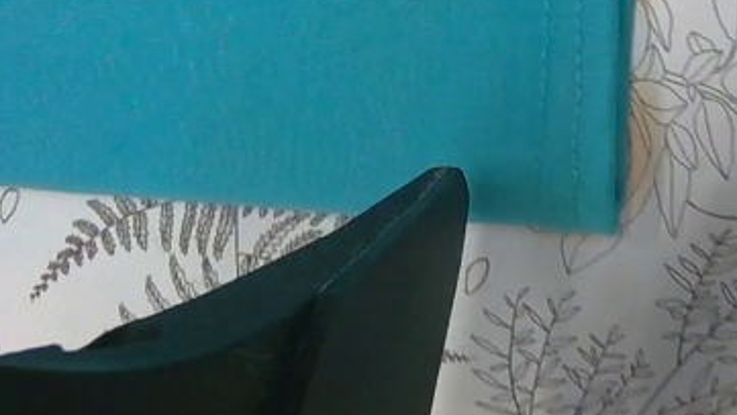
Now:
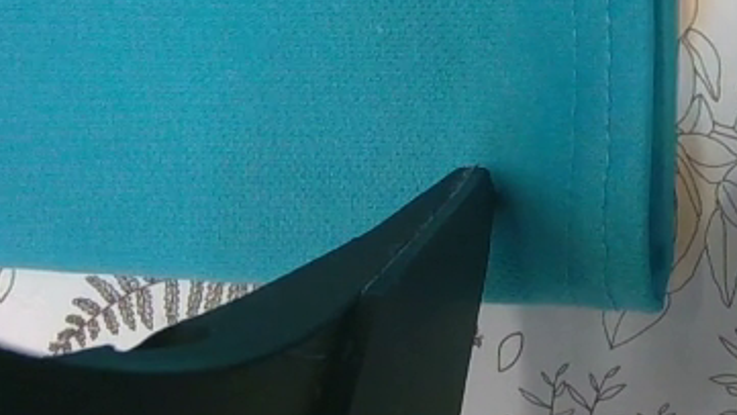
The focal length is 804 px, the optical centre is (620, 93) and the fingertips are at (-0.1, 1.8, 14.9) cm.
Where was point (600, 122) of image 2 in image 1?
[564, 65]
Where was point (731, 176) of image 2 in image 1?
[679, 120]
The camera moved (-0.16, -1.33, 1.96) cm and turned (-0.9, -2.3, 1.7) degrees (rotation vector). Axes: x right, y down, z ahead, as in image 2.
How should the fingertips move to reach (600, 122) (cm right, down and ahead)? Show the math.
Match in image 1: (564, 65)
Lens distortion: small
Without the rotation = (564, 65) rotated by (0.9, 2.3, -1.7) degrees = (595, 54)
Disparity in y = 54 - 122 = -68 px
Pixels from centre = 54 - 93 = -39 px
Depth = (focal length × move down - pixels from centre × move ahead) / disparity = (804 × (-1.33) - (-39) × 1.96) / (-68) = (-1069.32 - (-76.44)) / (-68) = -992.88 / (-68) = 14.6 cm
Right of the camera = (x - centre x) × depth / focal length = (600 - 620) × 14.6 / 804 = -0.4 cm
Down from the camera = (y - centre y) × depth / focal length = (122 - 93) × 14.6 / 804 = 0.5 cm
From the fingertips = (right, down, depth) - fingertips = (-0.4, 0.5, 14.6) - (-0.1, 1.8, 14.9) = (-0.3, -1.3, -0.3) cm
Between the fingers? maybe
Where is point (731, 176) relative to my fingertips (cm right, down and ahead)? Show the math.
Match in image 1: (679, 120)
Lens distortion: small
Without the rotation = (679, 120) rotated by (0.9, 2.3, -1.7) degrees = (712, 105)
Disparity in y = 105 - 176 = -71 px
Pixels from centre = 105 - 93 = 12 px
Depth = (focal length × move down - pixels from centre × move ahead) / disparity = (804 × (-1.33) - 12 × 1.96) / (-71) = (-1069.32 - 23.52) / (-71) = -1092.84 / (-71) = 15.4 cm
Right of the camera = (x - centre x) × depth / focal length = (731 - 620) × 15.4 / 804 = 2.1 cm
Down from the camera = (y - centre y) × depth / focal length = (176 - 93) × 15.4 / 804 = 1.6 cm
From the fingertips = (right, down, depth) - fingertips = (2.1, 1.6, 15.4) - (-0.1, 1.8, 14.9) = (2.2, -0.2, 0.5) cm
Between the fingers? maybe
